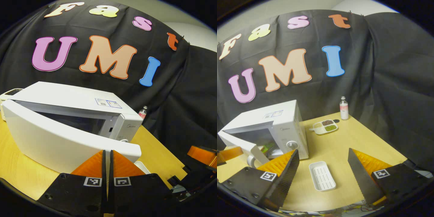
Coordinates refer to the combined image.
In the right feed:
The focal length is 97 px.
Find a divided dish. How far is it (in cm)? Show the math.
Pixel: (324, 126)
Endpoints: (313, 130), (336, 123)
Size in pixels = √((336 - 313)² + (130 - 123)²) = 24 px
True size ≈ 16.5 cm
Distance from the camera = focal length × true size / size in pixels = 97 × 16.5 / 24 = 66.7 cm
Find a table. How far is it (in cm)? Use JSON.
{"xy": [336, 141], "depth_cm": 49.3}
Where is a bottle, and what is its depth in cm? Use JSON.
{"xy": [343, 108], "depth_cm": 66.7}
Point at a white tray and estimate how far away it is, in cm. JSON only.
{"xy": [322, 176], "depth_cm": 28.3}
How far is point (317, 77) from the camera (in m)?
0.690
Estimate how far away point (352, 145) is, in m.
0.442
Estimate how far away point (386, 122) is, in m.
0.806
